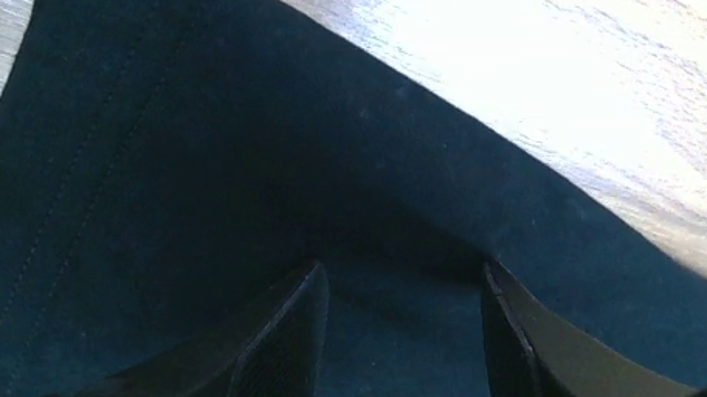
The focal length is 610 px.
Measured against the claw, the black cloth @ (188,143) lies left.
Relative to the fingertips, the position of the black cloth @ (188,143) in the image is higher.
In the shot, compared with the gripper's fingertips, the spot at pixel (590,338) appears lower.
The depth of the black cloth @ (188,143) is 5.1 in.
